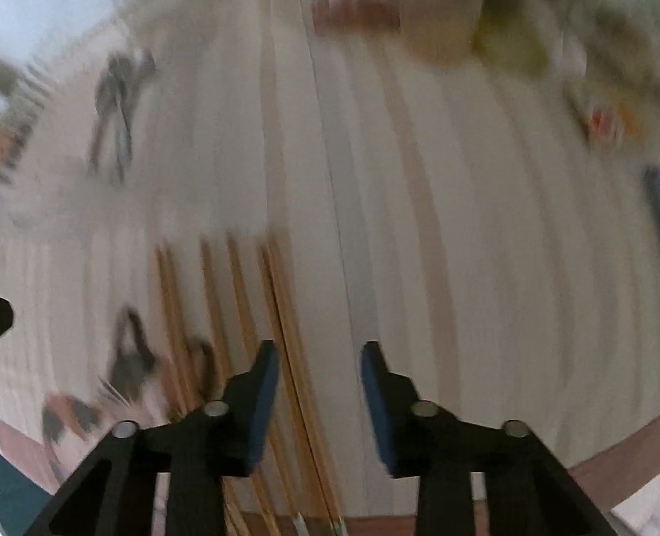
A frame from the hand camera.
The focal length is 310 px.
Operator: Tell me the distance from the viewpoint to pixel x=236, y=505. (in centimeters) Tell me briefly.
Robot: Around 15.7 cm.
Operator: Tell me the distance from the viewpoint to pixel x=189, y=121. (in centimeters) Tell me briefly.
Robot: Around 19.5 cm.
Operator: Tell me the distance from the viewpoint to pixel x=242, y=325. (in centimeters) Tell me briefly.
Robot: Around 17.2 cm.
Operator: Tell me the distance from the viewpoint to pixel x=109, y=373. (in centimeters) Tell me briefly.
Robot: Around 18.1 cm.
